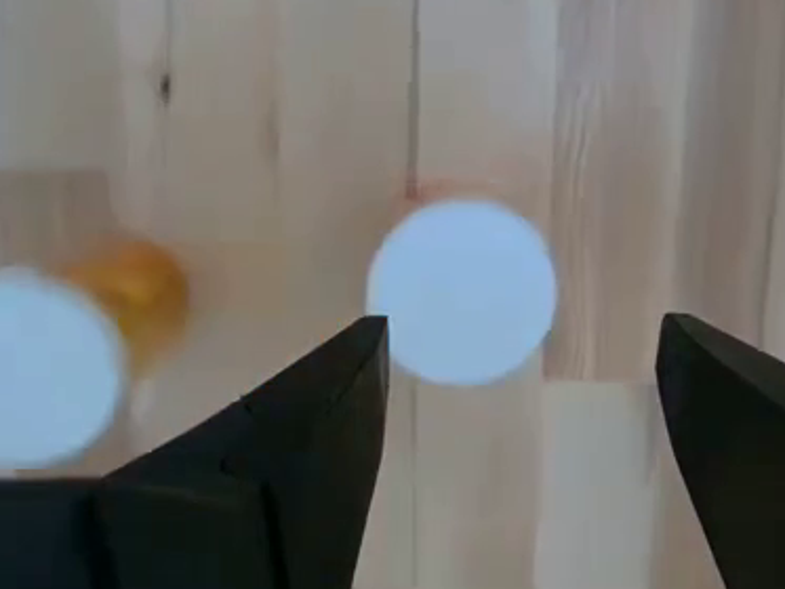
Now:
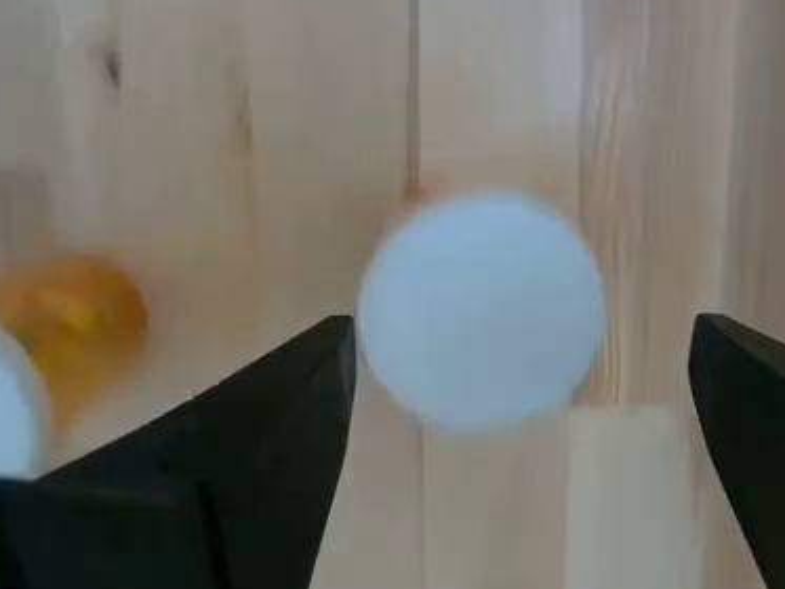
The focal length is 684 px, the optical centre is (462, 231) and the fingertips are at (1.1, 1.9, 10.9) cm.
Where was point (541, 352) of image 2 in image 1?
[509, 327]
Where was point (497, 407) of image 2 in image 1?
[474, 369]
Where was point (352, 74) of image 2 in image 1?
[363, 95]
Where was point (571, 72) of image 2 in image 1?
[547, 94]
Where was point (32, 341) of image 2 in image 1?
[112, 309]
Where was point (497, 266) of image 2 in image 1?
[475, 258]
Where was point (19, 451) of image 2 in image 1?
[106, 402]
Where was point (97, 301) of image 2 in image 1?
[154, 278]
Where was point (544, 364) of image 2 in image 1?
[506, 338]
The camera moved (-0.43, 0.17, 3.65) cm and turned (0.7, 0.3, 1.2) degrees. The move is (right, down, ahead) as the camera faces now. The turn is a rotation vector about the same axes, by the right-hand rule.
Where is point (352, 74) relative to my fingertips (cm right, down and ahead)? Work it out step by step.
Match in image 1: (363, 95)
Lens distortion: small
Without the rotation = (363, 95) rotated by (-0.7, -0.3, -1.2) degrees = (357, 106)
Parallax in y = 106 - 74 = 32 px
Pixels from centre = 106 - 231 = -125 px
Depth = (focal length * move down - pixels from centre * move ahead) / parallax = (684 * 0.17 - (-125) * 3.65) / 32 = (116.28 - (-456.25)) / 32 = 572.53 / 32 = 17.9 cm
Right of the camera = (x - centre x) * depth / focal length = (352 - 462) * 17.9 / 684 = -2.9 cm
Down from the camera = (y - centre y) * depth / focal length = (74 - 231) * 17.9 / 684 = -4.1 cm
Offset = (right, down, depth) - fingertips = (-2.9, -4.1, 17.9) - (1.1, 1.9, 10.9) = (-4.0, -6.0, 7.0) cm
Is that point where the fingertips would close? no
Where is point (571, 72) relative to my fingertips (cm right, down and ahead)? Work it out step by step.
Match in image 1: (547, 94)
Lens distortion: small
Without the rotation = (547, 94) rotated by (-0.7, -0.3, -1.2) degrees = (540, 101)
Parallax in x = 540 - 571 = -31 px
Pixels from centre = 540 - 462 = 78 px
Depth = (focal length * move right - pixels from centre * move ahead) / parallax = (684 * (-0.43) - 78 * 3.65) / (-31) = (-294.12 - 284.7) / (-31) = -578.82 / (-31) = 18.7 cm
Right of the camera = (x - centre x) * depth / focal length = (571 - 462) * 18.7 / 684 = 3.0 cm
Down from the camera = (y - centre y) * depth / focal length = (72 - 231) * 18.7 / 684 = -4.3 cm
Offset = (right, down, depth) - fingertips = (3.0, -4.3, 18.7) - (1.1, 1.9, 10.9) = (1.9, -6.2, 7.8) cm
Is that point where the fingertips would close? no
